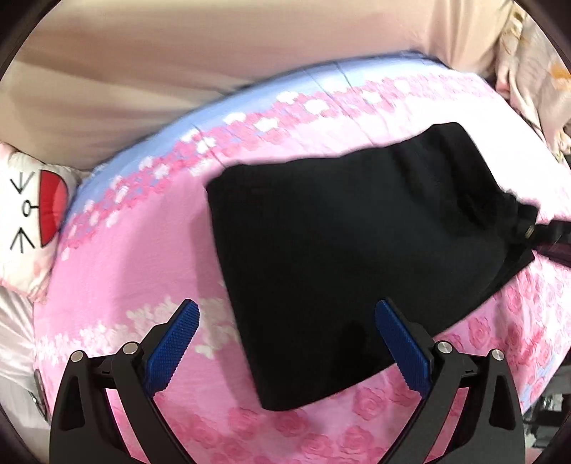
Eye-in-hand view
Depth of the black pants near (356,250) from the viewer (centimeters)? Number only. 15.4
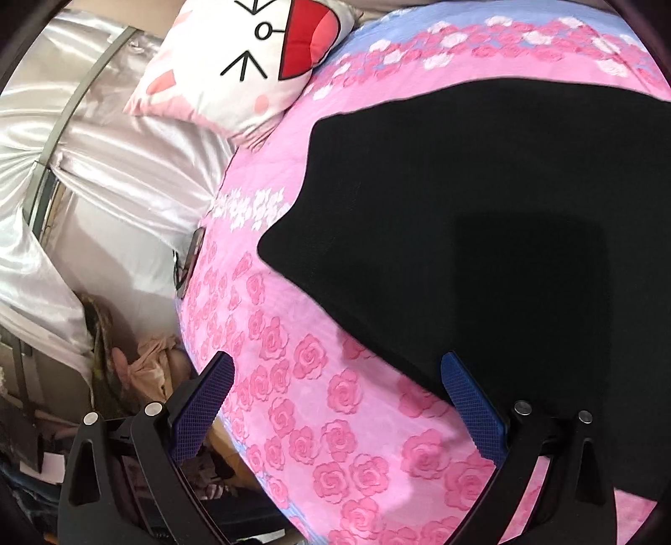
Depth of point (269,198) from the viewer (centimeters)? Number only. 31.8
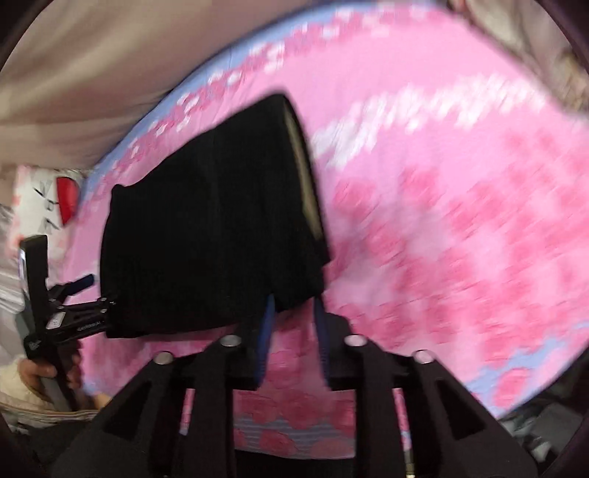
Depth of the pants near (206,235) from the viewer (centimeters)? Number only. 19.2
